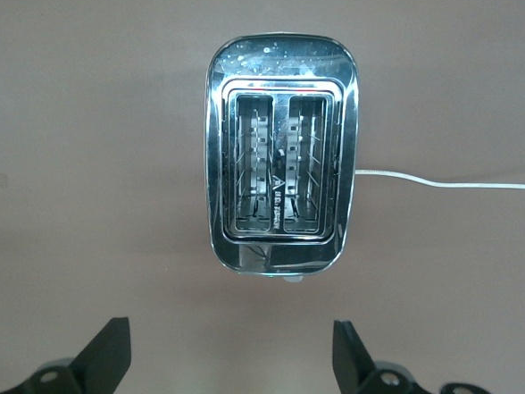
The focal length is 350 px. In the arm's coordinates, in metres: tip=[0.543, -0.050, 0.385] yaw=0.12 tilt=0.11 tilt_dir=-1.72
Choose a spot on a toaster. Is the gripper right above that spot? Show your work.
Toaster: pixel (280, 152)
Going straight down, the gripper lands at: (251, 212)
Error right in the picture ~ 0.030 m
Error up in the picture ~ 0.065 m
Picture right, in the arm's axes = (cos(yaw), sin(yaw)) = (cos(0.12), sin(0.12)) = (0.993, 0.120)
Picture up, in the arm's axes = (-sin(yaw), cos(yaw)) = (-0.120, 0.993)
Move = error right * picture right + error up * picture up = 0.030 * (0.993, 0.120) + 0.065 * (-0.120, 0.993) = (0.022, 0.068) m
New position = tip + move = (0.543, -0.050) + (0.022, 0.068) = (0.565, 0.018) m
Length of the move = sqrt(0.022**2 + 0.068**2) = 0.071 m
Lined up (within 0.02 m)? 0.071 >= 0.02, so no
